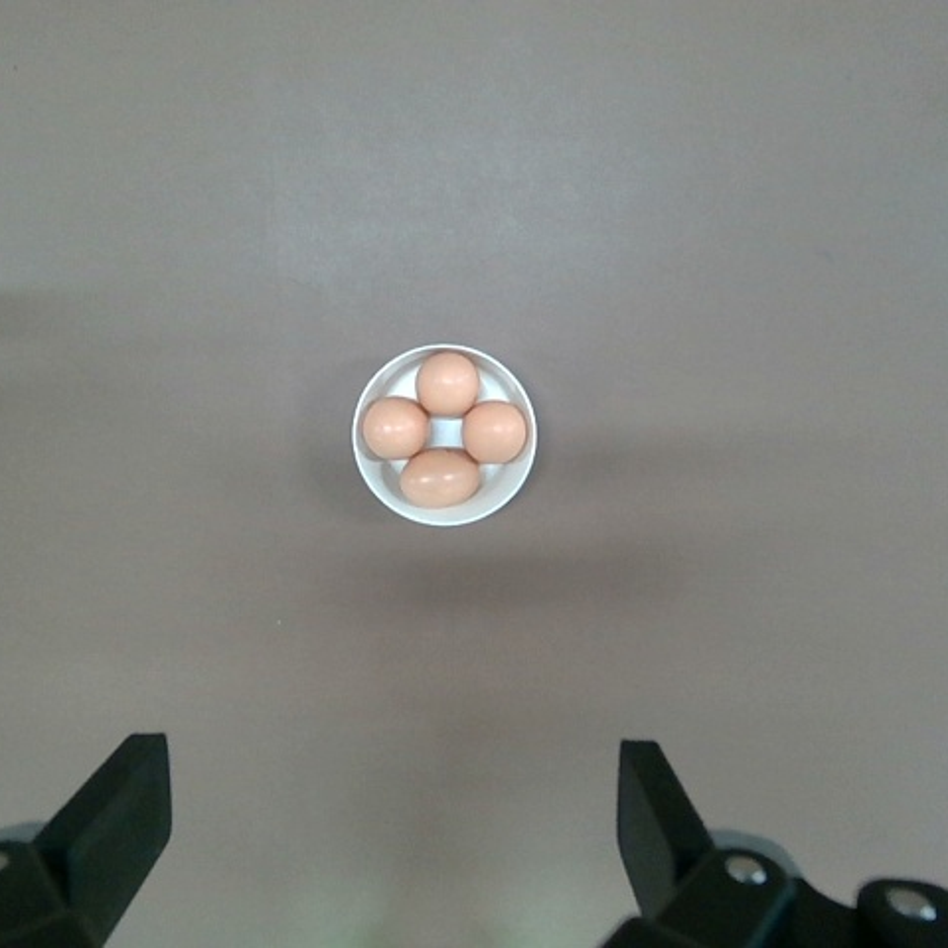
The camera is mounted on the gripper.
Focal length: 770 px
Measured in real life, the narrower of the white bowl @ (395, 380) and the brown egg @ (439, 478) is the brown egg.
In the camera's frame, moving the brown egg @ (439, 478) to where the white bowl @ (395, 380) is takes 0.030 m left, 0.067 m up and 0.016 m forward.
